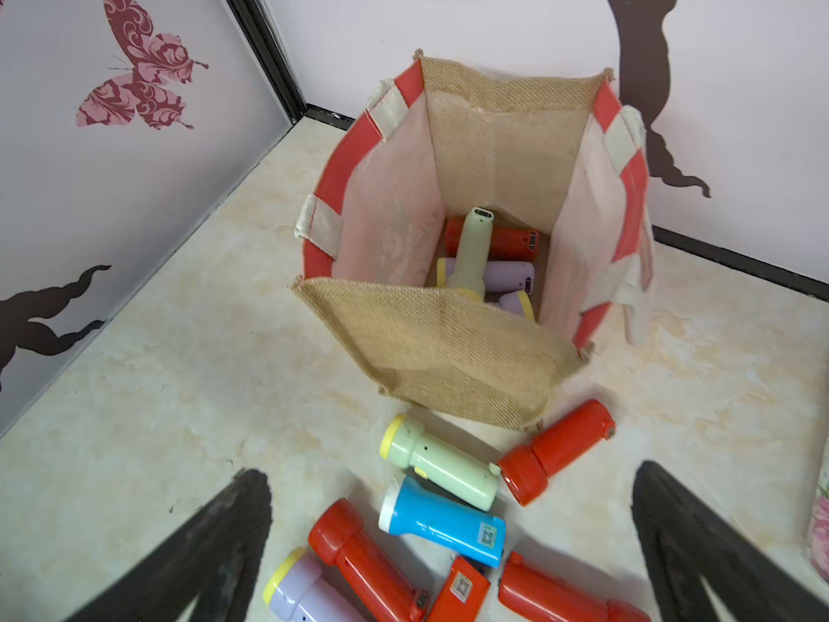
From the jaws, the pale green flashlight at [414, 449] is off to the left as seen in the photo.
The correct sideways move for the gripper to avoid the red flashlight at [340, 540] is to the right.
